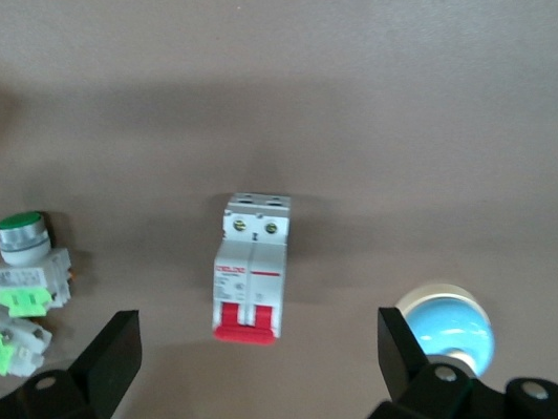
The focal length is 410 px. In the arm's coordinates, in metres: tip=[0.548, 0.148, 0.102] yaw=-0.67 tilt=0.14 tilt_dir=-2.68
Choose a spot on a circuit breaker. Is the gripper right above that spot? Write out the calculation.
Circuit breaker: at (253, 267)
Spot straight below the gripper: (269, 258)
Offset right in the image ~ -0.009 m
Offset up in the image ~ -0.003 m
Image right, in the arm's axes = (cos(yaw), sin(yaw)) = (cos(-0.67), sin(-0.67)) = (0.784, -0.621)
Image up, in the arm's axes = (-sin(yaw), cos(yaw)) = (0.621, 0.784)
Move = offset right * image right + offset up * image up = -0.009 * (0.784, -0.621) + (-0.003) * (0.621, 0.784) = (-0.009, 0.003) m
Goal = tip + move = (0.548, 0.148) + (-0.009, 0.003) = (0.539, 0.151) m
Distance to move = sqrt((-0.009)**2 + 0.003**2) = 0.009 m
Lined up (within 0.02 m)? 0.009 < 0.02, so yes
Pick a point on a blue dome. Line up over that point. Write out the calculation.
Blue dome: at (452, 326)
Spot straight below the gripper: (269, 258)
Offset right in the image ~ 0.110 m
Offset up in the image ~ -0.060 m
Image right, in the arm's axes = (cos(yaw), sin(yaw)) = (cos(-0.67), sin(-0.67)) = (0.784, -0.621)
Image up, in the arm's axes = (-sin(yaw), cos(yaw)) = (0.621, 0.784)
Move = offset right * image right + offset up * image up = 0.110 * (0.784, -0.621) + (-0.060) * (0.621, 0.784) = (0.049, -0.115) m
Goal = tip + move = (0.548, 0.148) + (0.049, -0.115) = (0.597, 0.033) m
Distance to move = sqrt(0.049**2 + (-0.115)**2) = 0.125 m
Lined up before the move (within 0.02 m)? 0.125 >= 0.02, so no
